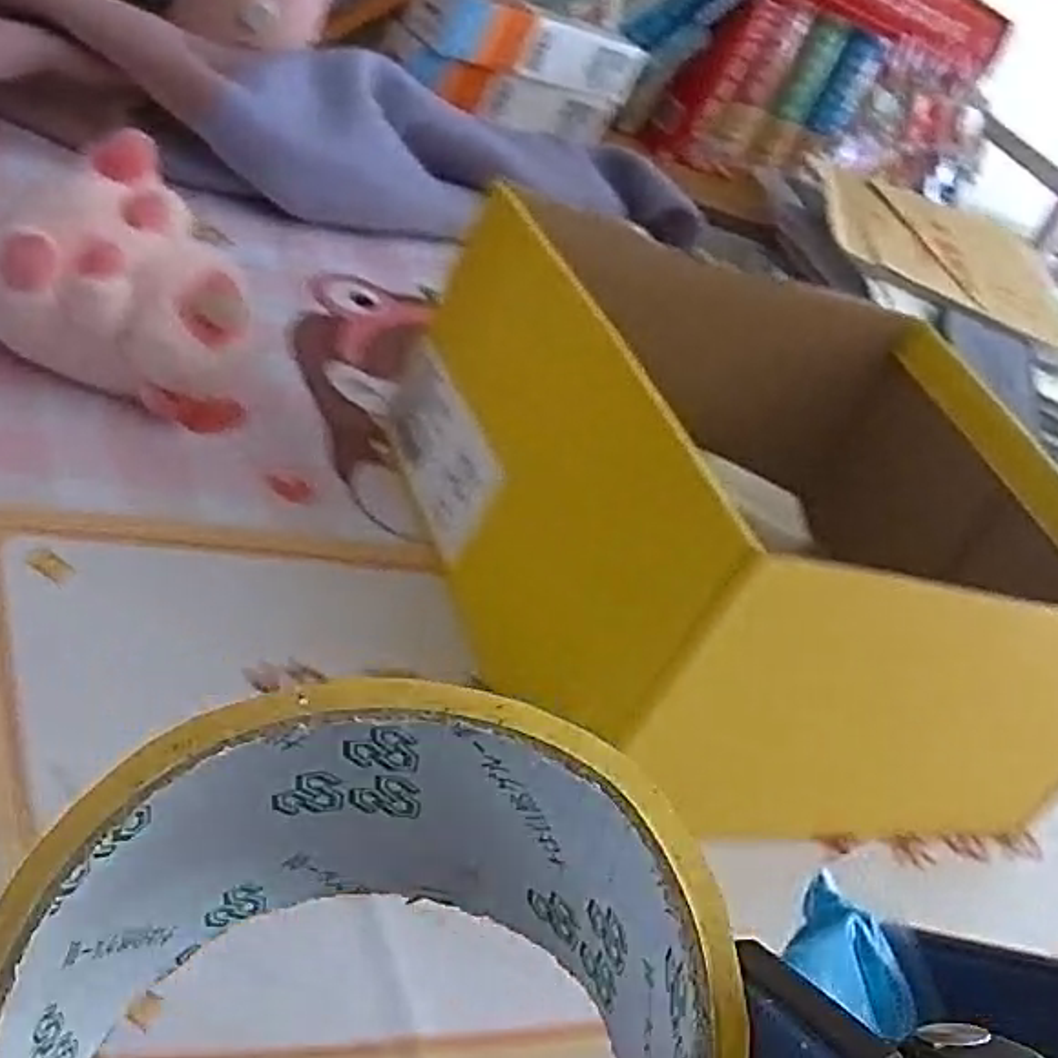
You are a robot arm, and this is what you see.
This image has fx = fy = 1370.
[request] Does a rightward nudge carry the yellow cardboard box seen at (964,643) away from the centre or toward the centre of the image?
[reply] away from the centre
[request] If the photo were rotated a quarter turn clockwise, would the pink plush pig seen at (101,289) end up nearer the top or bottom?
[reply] top
